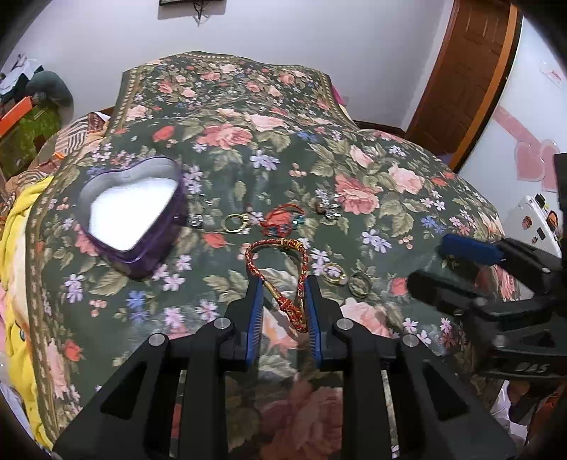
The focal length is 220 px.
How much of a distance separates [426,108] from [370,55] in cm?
74.7

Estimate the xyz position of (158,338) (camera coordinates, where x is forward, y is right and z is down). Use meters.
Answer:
(0.063, -0.047, 0.041)

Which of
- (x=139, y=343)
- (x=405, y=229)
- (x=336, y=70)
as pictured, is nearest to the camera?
(x=139, y=343)

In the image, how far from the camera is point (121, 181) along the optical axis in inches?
5.85

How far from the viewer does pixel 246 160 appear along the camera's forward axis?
202 millimetres

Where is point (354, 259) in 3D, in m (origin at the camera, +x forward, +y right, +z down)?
(0.178, 0.059, 0.027)

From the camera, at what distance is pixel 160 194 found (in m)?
0.146

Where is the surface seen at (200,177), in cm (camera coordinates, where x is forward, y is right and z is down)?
(19.3, -8.0, -4.8)

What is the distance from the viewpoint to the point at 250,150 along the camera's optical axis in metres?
0.206

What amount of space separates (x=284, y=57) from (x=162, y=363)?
5.351ft

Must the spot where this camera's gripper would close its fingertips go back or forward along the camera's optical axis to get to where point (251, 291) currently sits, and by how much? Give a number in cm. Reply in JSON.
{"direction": "back", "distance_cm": 3.1}

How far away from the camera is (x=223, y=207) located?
18.5 cm

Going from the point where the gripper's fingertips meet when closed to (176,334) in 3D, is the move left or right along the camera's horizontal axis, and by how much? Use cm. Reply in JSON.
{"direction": "left", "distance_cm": 6.4}

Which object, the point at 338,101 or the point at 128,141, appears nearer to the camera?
the point at 128,141

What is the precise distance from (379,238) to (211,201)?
6.19 inches

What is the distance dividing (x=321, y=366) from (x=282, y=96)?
0.677 meters

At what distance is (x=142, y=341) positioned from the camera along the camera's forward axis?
0.316ft

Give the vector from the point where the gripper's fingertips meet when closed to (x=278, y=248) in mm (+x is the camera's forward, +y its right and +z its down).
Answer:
(37, -4, -19)

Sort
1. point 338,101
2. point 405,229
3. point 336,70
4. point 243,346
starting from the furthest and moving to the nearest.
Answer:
point 336,70
point 338,101
point 405,229
point 243,346

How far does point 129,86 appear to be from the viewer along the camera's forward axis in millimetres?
385

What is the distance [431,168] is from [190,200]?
288 mm

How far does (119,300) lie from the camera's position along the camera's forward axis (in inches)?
4.33

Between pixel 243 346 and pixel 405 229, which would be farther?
pixel 405 229

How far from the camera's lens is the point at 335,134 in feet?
0.848

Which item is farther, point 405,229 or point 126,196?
point 405,229

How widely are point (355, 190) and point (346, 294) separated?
12.4 centimetres

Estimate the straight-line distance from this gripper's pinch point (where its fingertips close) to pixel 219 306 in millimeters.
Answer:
44
